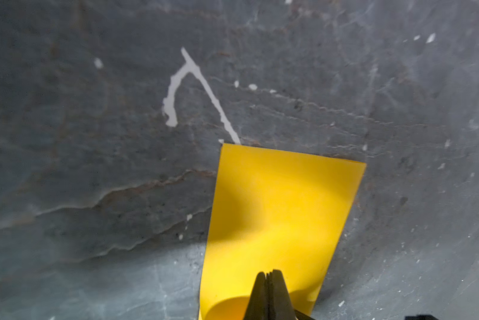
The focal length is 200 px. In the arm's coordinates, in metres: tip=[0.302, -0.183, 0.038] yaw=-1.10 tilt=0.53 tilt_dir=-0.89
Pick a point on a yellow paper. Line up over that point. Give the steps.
Yellow paper: pixel (284, 195)
Going straight down, the gripper lands at: (246, 253)
Offset right in the picture ≈ 0.023 m
Offset up in the picture ≈ 0.028 m
Picture right, in the arm's axes = (cos(yaw), sin(yaw)) = (cos(-1.10), sin(-1.10)) = (0.454, -0.891)
Picture up, in the arm's axes = (-sin(yaw), cos(yaw)) = (0.891, 0.454)
Move = offset right × picture right + offset up × picture up = 0.023 × (0.454, -0.891) + 0.028 × (0.891, 0.454) = (0.035, -0.008) m
Target = tip + move = (0.302, -0.183) + (0.035, -0.008) = (0.337, -0.191) m
Length of the move = √(0.035² + (-0.008)²) = 0.036 m
Lined up before the move (within 0.02 m)? 0.036 ≥ 0.02, so no
